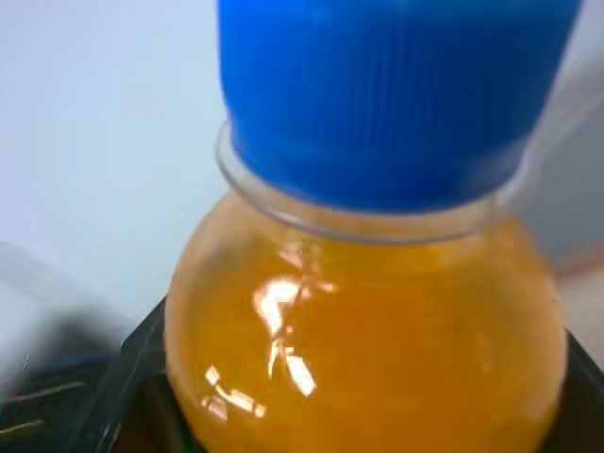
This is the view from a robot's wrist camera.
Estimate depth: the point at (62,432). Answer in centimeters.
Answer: 6.3cm.
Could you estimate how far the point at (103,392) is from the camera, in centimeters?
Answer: The point at (103,392) sits about 6.5cm away.
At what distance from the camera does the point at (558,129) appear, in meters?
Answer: Depth: 0.412m.
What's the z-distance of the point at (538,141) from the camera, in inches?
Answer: Depth: 16.5in.
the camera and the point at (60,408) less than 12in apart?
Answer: yes
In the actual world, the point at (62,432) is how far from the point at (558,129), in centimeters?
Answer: About 50.0cm, straight-line.
